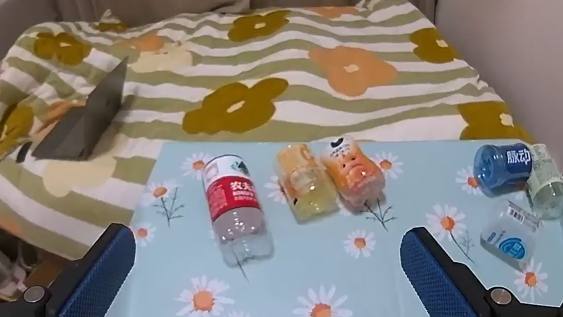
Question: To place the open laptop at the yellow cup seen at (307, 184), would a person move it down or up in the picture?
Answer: Down.

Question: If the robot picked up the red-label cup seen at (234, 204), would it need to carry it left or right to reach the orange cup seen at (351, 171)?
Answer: Right.

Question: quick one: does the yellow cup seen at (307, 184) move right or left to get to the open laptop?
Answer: Left.

